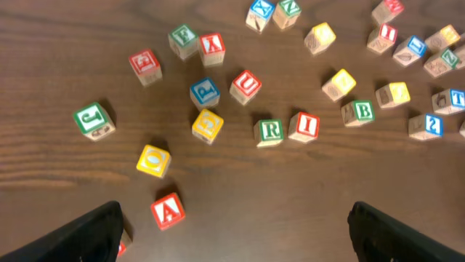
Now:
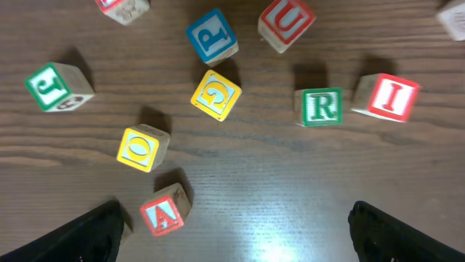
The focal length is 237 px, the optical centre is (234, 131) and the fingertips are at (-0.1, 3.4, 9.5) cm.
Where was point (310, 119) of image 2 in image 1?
[265, 137]
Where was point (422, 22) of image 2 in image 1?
[316, 92]
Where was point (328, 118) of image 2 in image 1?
[275, 137]
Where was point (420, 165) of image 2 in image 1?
[333, 171]
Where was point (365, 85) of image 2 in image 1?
[293, 121]
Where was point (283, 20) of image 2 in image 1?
[245, 84]
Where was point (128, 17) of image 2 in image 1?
[149, 81]
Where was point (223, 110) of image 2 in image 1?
[212, 132]
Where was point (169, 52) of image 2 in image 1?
[173, 103]
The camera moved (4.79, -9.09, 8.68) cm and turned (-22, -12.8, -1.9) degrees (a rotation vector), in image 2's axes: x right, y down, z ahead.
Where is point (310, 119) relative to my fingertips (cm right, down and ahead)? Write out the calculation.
In image 1: (265, 137)
Lens distortion: small
With the camera's turn undone = (265, 137) rotated by (22, 12.8, 1.9) degrees = (328, 41)
Shift in y = 41 - 119 = -78 px
Pixels from centre = 41 - 131 = -90 px
Depth = (focal length * move down - pixels from centre * move ahead) / shift = (237 * (-9.09) - (-90) * 8.68) / (-78) = (-2154.33 - (-781.2)) / (-78) = -1373.13 / (-78) = 17.6 cm
Right of the camera = (x - centre x) * depth / focal length = (310 - 234) * 17.6 / 237 = 5.6 cm
Down from the camera = (y - centre y) * depth / focal length = (119 - 131) * 17.6 / 237 = -0.9 cm
From the fingertips = (right, down, depth) - fingertips = (5.6, -0.9, 17.6) - (-0.1, 3.4, 9.5) = (5.7, -4.3, 8.1) cm
Is that point where the fingertips would close? no
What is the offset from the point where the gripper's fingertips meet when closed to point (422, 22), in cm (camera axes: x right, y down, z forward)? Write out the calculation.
In image 1: (316, 92)
Lens distortion: small
With the camera's turn undone = (316, 92) rotated by (22, 12.8, 1.9) degrees = (406, -22)
Shift in y = -22 - 22 = -44 px
Pixels from centre = -22 - 131 = -153 px
Depth = (focal length * move down - pixels from centre * move ahead) / shift = (237 * (-9.09) - (-153) * 8.68) / (-44) = (-2154.33 - (-1328.04)) / (-44) = -826.29 / (-44) = 18.8 cm
Right of the camera: about 15.2 cm
Down from the camera: about -8.7 cm
From the fingertips = (right, down, depth) - fingertips = (15.2, -8.7, 18.8) - (-0.1, 3.4, 9.5) = (15.3, -12.1, 9.3) cm
Is that point where the fingertips would close? no
